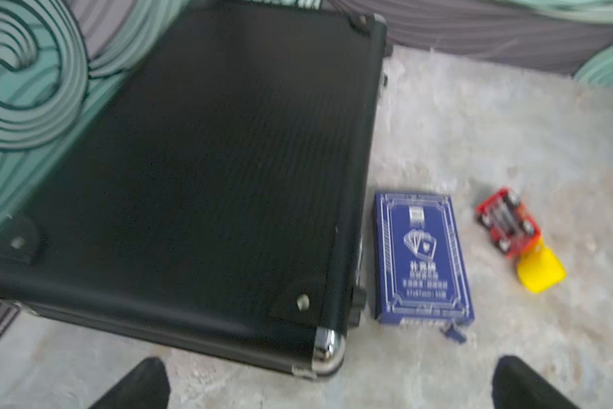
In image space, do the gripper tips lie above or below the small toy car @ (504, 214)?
Below.

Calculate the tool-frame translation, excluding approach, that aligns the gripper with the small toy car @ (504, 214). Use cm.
13.1 cm to the right, 4.5 cm down.

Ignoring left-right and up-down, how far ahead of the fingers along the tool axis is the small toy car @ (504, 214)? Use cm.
14.8 cm.

